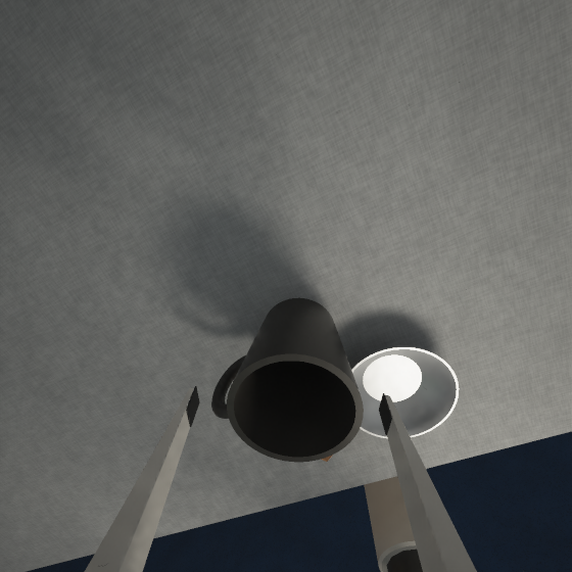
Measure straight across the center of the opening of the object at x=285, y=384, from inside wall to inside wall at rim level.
roughly 7.6 cm
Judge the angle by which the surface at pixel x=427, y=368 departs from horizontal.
roughly 38 deg
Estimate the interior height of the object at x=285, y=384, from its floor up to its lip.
roughly 9.5 cm
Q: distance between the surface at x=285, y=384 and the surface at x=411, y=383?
roughly 12.4 cm
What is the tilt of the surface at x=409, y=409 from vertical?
roughly 51 deg
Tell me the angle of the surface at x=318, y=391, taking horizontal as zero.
roughly 85 deg
